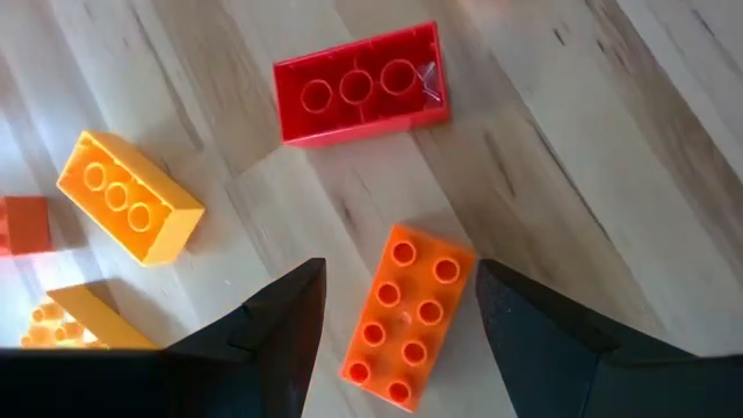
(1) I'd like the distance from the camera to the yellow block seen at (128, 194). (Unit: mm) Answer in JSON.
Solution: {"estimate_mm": 168}
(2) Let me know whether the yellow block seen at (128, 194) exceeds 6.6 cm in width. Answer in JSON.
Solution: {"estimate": false}
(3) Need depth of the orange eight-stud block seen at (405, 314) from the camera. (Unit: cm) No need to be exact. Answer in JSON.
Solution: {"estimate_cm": 14}
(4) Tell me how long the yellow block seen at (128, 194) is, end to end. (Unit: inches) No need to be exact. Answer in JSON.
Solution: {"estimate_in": 3}
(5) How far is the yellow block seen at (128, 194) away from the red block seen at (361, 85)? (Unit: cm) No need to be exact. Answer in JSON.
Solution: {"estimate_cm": 12}
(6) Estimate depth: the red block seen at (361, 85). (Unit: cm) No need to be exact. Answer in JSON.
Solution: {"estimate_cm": 14}
